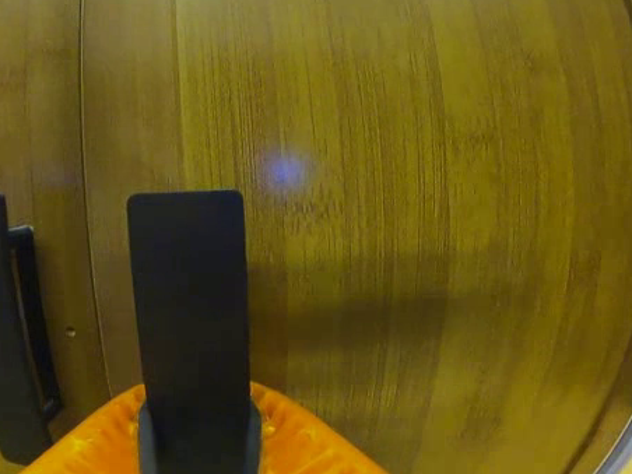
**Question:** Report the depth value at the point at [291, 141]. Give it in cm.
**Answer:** 13.8

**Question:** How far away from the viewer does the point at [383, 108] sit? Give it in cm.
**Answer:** 13.9

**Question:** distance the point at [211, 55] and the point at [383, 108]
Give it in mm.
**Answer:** 59

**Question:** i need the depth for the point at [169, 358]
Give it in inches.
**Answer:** 4.2

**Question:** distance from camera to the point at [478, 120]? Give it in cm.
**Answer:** 14.4

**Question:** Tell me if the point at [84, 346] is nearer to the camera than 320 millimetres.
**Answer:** Yes.

